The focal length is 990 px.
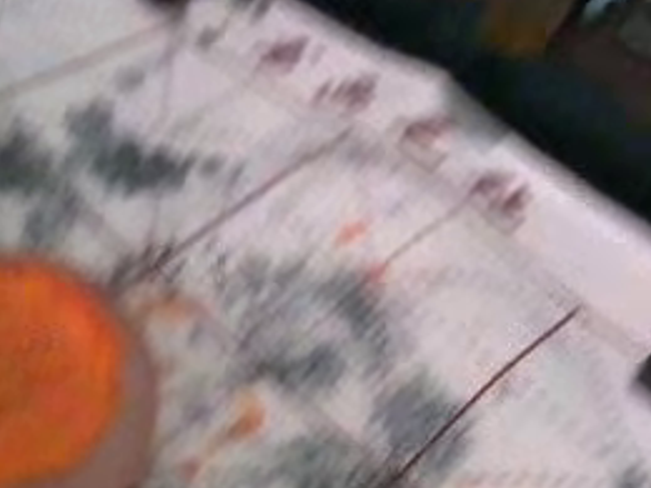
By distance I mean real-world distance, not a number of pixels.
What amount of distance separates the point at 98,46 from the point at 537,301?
0.639ft

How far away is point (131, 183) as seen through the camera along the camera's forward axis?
334mm

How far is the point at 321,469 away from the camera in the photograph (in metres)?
0.269

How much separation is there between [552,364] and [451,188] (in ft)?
0.247

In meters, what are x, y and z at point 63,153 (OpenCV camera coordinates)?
(-0.092, -0.032, 0.338)

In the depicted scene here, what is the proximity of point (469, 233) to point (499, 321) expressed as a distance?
0.123ft

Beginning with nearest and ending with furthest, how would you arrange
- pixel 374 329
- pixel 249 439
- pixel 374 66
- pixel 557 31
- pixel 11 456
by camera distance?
1. pixel 11 456
2. pixel 249 439
3. pixel 374 329
4. pixel 557 31
5. pixel 374 66

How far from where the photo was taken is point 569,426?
28.9 centimetres

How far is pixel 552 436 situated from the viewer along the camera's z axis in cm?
28.5

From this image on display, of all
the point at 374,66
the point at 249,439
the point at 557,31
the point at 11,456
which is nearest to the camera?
the point at 11,456

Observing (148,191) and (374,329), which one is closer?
(374,329)

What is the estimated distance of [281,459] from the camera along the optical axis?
27.0cm

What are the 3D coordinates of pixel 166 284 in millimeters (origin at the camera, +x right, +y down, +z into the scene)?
(-50, 12, 305)

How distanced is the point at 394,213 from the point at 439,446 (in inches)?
3.47

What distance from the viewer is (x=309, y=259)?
0.319 meters

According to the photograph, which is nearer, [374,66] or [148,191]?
[148,191]

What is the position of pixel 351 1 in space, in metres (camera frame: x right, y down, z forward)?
(0.011, -0.107, 0.436)

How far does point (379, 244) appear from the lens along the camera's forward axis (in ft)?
1.064

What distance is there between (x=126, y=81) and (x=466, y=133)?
0.130 meters

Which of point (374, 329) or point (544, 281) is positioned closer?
point (374, 329)

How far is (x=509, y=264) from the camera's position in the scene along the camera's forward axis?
1.085ft

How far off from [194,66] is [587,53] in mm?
148

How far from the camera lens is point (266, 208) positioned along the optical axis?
0.332 m
